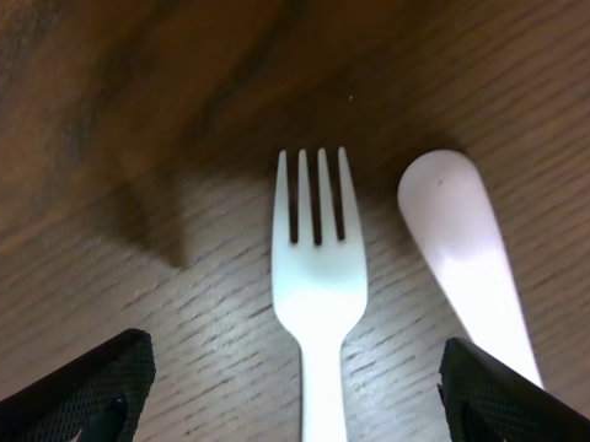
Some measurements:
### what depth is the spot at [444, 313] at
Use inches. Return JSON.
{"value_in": 4.7}

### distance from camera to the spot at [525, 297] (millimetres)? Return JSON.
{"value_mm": 118}

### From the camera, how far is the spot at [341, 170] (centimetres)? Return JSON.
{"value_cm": 10.5}

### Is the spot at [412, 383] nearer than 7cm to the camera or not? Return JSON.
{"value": false}

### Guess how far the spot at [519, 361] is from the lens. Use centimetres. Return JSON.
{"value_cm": 12.3}

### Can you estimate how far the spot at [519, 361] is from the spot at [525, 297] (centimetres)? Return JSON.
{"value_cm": 2.1}

